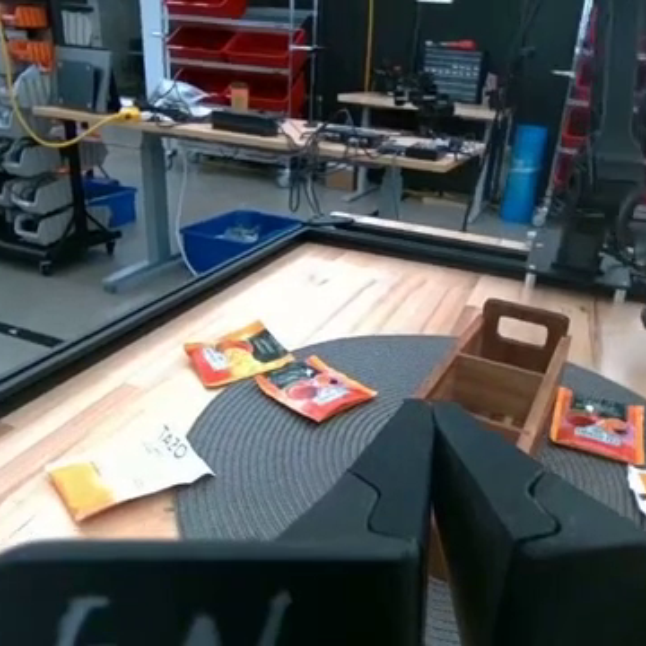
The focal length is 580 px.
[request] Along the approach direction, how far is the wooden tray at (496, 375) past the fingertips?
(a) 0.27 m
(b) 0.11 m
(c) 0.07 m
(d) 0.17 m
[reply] a
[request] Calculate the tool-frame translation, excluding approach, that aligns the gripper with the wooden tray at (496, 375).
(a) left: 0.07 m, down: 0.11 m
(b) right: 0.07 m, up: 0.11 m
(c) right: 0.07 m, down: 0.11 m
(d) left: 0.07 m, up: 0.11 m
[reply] c
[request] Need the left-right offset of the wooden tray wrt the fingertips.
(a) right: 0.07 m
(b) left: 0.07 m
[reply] a
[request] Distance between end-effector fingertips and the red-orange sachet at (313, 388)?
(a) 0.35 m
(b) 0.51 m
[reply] a
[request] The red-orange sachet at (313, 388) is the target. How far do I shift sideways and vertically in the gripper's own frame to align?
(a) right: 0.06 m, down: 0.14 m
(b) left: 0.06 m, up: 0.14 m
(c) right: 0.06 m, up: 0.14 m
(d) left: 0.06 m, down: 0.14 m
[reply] d
